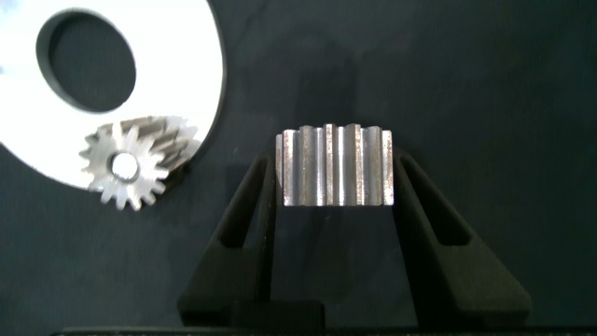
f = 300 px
How far are the spot at pixel x=12, y=208 and the spot at pixel x=326, y=207 from each other (centimeters)?
19.2 centimeters

How much farther from the viewer is the spot at pixel x=285, y=121 than the ridged silver gear near x=337, y=167 (centimeters)?
6.4 centimeters

Give the depth of the spot at pixel x=12, y=208 relative to the camera. Report lengths in centimeters.
18.5 centimeters

At what distance from the camera does the spot at pixel x=205, y=255 appear (centimeters)?
7.5 centimeters

Tell me how far into the scene the spot at pixel x=517, y=178 sits, measured from the camera. Report lengths in centimeters.
17.1 centimeters

Need depth of the spot at pixel x=145, y=67 from the camera. Report lengths in centimeters.
15.5 centimeters

